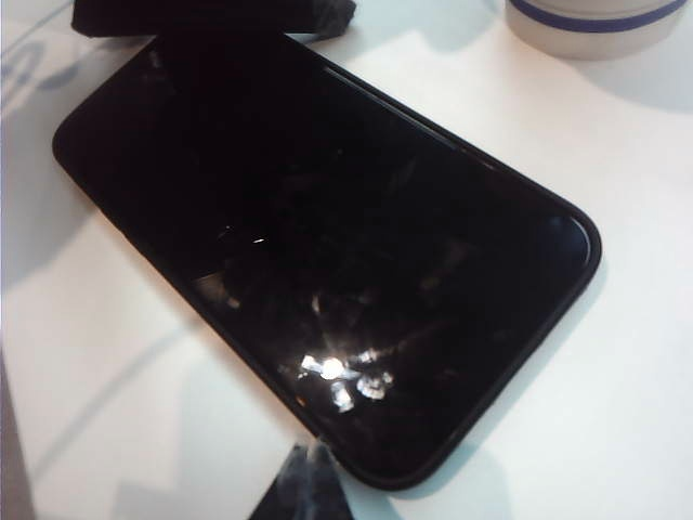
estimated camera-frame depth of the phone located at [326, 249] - 13.2cm
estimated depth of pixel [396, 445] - 10.9cm
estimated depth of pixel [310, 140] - 14.8cm
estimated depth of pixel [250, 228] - 14.0cm
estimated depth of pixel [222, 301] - 13.3cm
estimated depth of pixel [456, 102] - 15.2cm
